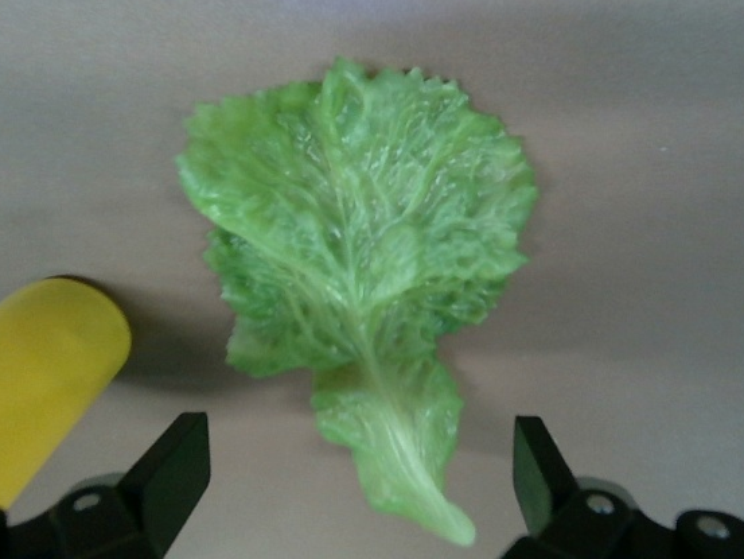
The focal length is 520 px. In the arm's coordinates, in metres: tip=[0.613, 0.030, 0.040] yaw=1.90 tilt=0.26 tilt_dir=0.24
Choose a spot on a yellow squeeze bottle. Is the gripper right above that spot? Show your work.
Yellow squeeze bottle: at (49, 349)
Spot straight below the gripper: (369, 387)
Offset right in the image ≈ -0.104 m
Offset up in the image ≈ 0.022 m
Image right, in the arm's axes = (cos(yaw), sin(yaw)) = (cos(1.90), sin(1.90)) = (-0.323, 0.946)
Image up, in the arm's axes = (-sin(yaw), cos(yaw)) = (-0.946, -0.323)
Move = offset right * image right + offset up * image up = -0.104 * (-0.323, 0.946) + 0.022 * (-0.946, -0.323) = (0.013, -0.105) m
New position = tip + move = (0.613, 0.030) + (0.013, -0.105) = (0.626, -0.075) m
Distance to move = sqrt(0.013^2 + (-0.105)^2) = 0.106 m
Lined up (within 0.02 m)? 0.106 >= 0.02, so no
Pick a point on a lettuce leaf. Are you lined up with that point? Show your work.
Lettuce leaf: at (367, 202)
Spot straight below the gripper: (369, 387)
Offset right in the image ≈ 0.001 m
Offset up in the image ≈ 0.064 m
Image right, in the arm's axes = (cos(yaw), sin(yaw)) = (cos(1.90), sin(1.90)) = (-0.323, 0.946)
Image up, in the arm's axes = (-sin(yaw), cos(yaw)) = (-0.946, -0.323)
Move = offset right * image right + offset up * image up = 0.001 * (-0.323, 0.946) + 0.064 * (-0.946, -0.323) = (-0.061, -0.020) m
New position = tip + move = (0.613, 0.030) + (-0.061, -0.020) = (0.552, 0.010) m
Distance to move = sqrt((-0.061)^2 + (-0.020)^2) = 0.064 m
Lined up (within 0.02 m)? 0.064 >= 0.02, so no
